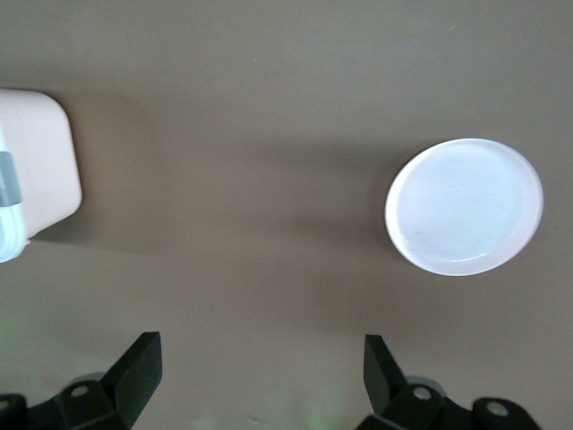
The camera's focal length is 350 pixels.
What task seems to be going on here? The open gripper may be about to pick up or move something on the surface, but the exact task isn't clear.
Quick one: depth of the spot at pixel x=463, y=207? 0.457 metres
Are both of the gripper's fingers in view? Yes, both are.
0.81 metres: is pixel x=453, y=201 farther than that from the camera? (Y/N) N
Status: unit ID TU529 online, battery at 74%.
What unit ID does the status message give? TU529
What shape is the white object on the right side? It is round, like a disc or shallow dish.
